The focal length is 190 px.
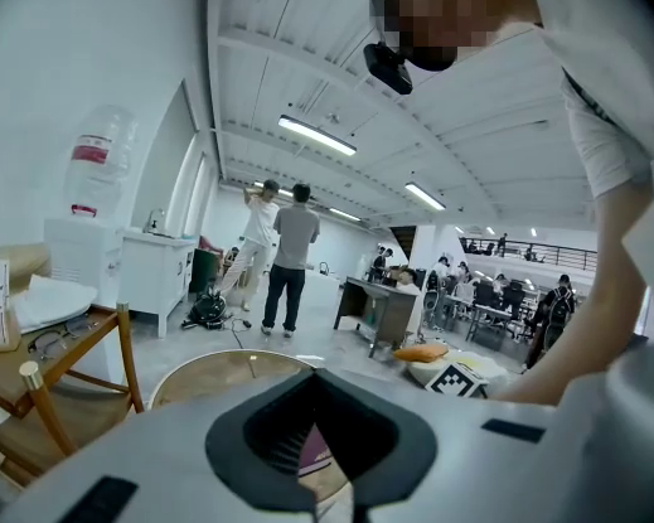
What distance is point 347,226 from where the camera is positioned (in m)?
5.53

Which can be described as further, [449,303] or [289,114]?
[449,303]

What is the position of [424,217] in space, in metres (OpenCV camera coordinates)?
(2.838, -1.305, 5.233)

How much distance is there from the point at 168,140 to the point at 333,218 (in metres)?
4.30

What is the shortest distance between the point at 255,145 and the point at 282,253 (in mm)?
3179

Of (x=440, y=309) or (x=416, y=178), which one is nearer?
(x=416, y=178)

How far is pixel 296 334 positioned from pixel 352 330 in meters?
1.01

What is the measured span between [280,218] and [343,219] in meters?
3.82

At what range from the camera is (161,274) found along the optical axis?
117.2cm

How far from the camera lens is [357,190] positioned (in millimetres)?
5040

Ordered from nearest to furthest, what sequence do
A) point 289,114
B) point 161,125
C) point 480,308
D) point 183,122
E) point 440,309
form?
point 161,125, point 183,122, point 289,114, point 480,308, point 440,309

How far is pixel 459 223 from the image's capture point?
4.49 meters

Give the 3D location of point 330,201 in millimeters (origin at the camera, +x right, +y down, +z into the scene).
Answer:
(120, -1744, 5351)

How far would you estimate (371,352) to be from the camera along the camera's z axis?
200.4 centimetres

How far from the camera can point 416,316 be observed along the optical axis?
2516 millimetres

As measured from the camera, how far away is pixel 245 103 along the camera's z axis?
2.40 meters

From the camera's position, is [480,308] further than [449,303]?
No

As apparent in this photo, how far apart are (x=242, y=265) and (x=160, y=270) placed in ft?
4.15

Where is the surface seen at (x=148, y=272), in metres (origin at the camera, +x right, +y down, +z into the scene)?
(-1.387, 0.069, 1.115)

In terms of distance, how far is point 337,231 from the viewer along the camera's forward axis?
5474 millimetres

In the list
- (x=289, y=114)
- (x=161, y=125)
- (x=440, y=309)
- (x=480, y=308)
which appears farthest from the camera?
(x=440, y=309)

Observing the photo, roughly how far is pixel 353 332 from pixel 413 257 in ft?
12.17

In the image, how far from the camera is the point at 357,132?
9.281ft
